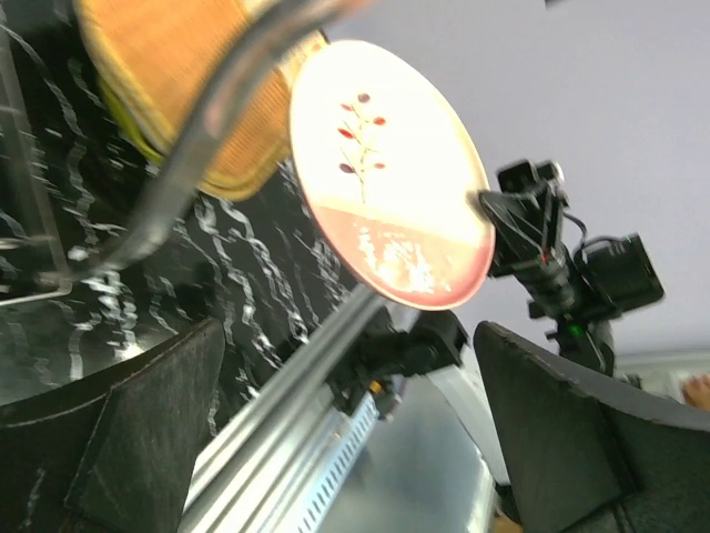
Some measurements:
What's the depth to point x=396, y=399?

Around 67.8 cm

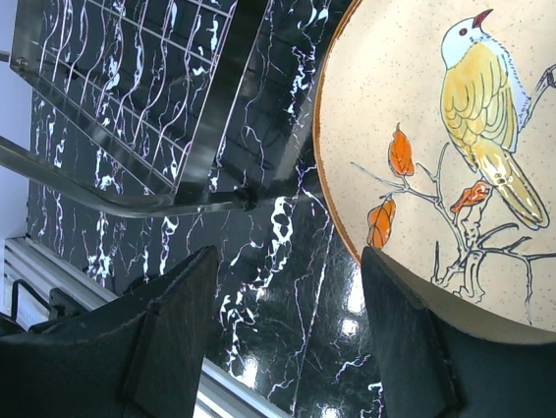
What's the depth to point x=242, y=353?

Around 40.0 cm

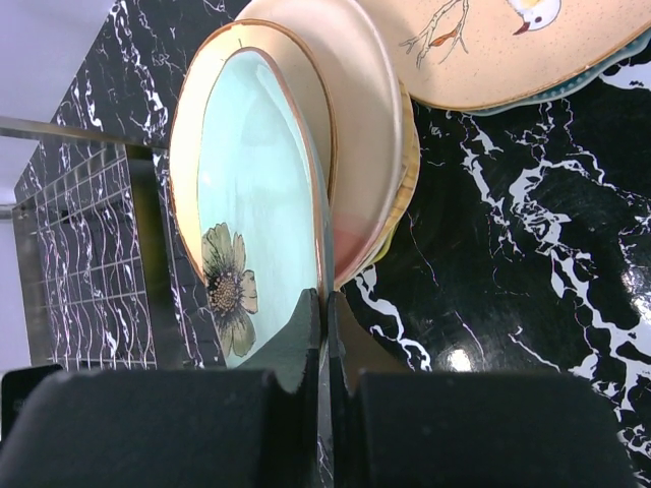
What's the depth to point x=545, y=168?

Around 25.3 cm

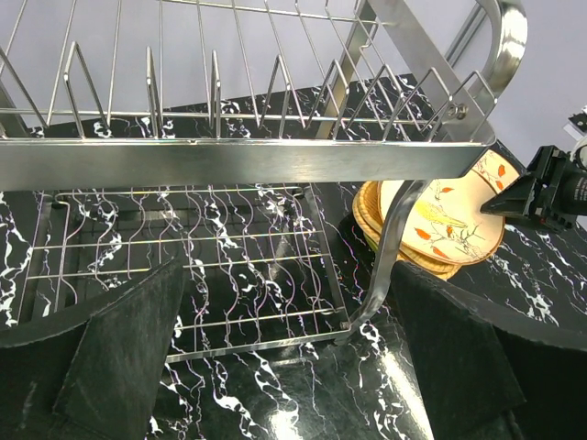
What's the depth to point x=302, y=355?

Around 48.6 cm

